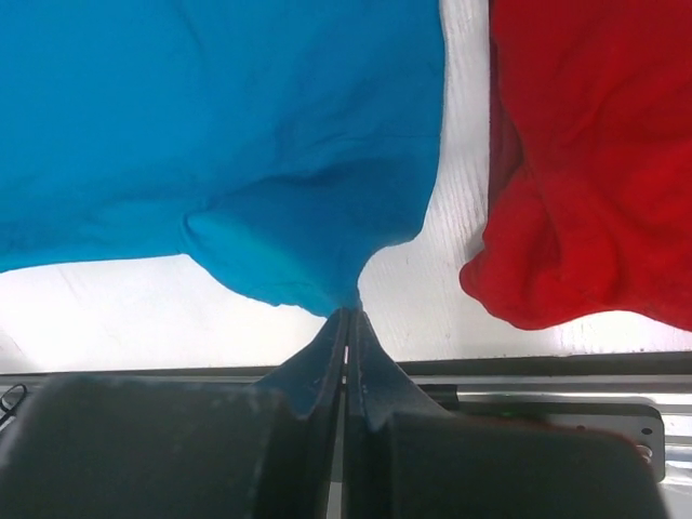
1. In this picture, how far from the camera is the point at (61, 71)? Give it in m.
about 0.282 m
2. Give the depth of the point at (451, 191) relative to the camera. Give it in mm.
about 257 mm
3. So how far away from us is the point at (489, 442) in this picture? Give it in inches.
about 1.2 in
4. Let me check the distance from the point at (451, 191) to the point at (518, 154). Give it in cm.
about 4.9 cm
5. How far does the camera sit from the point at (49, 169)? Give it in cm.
about 33.2 cm
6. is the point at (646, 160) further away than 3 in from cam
yep
